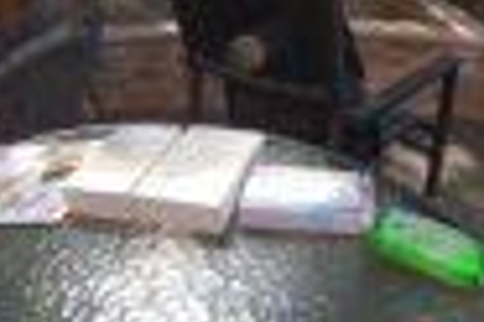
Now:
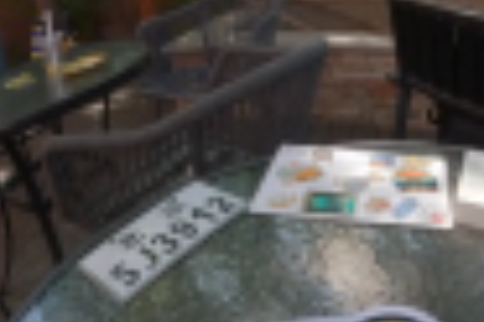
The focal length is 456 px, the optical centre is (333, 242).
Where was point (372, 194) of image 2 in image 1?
[13, 191]
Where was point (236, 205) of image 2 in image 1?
out of view
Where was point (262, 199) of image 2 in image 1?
out of view
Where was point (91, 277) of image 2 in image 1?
out of view
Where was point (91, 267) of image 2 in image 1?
out of view
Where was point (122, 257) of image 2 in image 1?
out of view
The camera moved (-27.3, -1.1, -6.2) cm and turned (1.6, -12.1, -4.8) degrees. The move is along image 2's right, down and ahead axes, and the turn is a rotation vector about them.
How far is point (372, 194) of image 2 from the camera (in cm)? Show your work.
Same point in image 1: (13, 191)
Lens distortion: too large to triangulate
Depth ≈ 49.4 cm
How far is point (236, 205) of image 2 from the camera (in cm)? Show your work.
Same point in image 1: out of view, so can't triangulate
Depth ≈ 47.7 cm
